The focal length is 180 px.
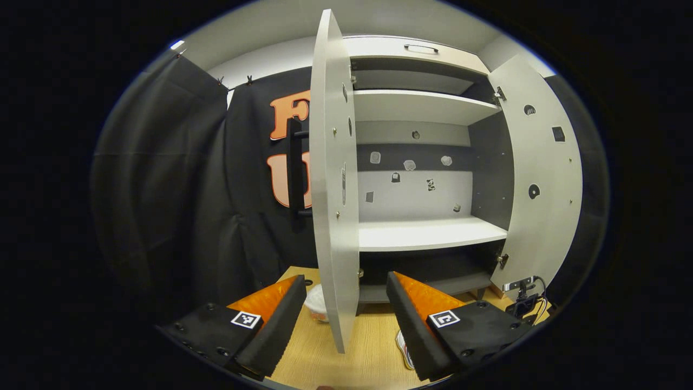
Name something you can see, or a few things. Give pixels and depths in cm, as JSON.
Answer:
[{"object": "shoe cabinet", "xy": [427, 235], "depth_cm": 47.7}]

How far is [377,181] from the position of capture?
684mm

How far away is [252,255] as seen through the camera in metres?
0.903

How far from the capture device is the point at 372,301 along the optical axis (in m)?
0.429

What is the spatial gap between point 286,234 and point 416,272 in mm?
732

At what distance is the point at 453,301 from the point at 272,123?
1075 millimetres

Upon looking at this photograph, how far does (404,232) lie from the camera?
1.699 ft

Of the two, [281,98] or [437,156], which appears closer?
[437,156]

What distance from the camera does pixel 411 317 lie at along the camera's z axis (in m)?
0.073

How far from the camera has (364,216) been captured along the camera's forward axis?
0.724m

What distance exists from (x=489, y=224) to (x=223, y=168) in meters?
1.295

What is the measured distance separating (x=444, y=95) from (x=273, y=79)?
1.103m

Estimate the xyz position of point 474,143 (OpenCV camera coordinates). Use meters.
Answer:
(0.536, -0.252, 0.548)

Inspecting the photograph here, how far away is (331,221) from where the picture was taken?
6.37 inches

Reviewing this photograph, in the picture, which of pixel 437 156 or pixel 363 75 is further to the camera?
pixel 437 156

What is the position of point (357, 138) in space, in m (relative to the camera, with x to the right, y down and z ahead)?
(0.046, -0.262, 0.654)

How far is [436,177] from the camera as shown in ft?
2.125

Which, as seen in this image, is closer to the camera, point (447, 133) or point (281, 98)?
point (447, 133)
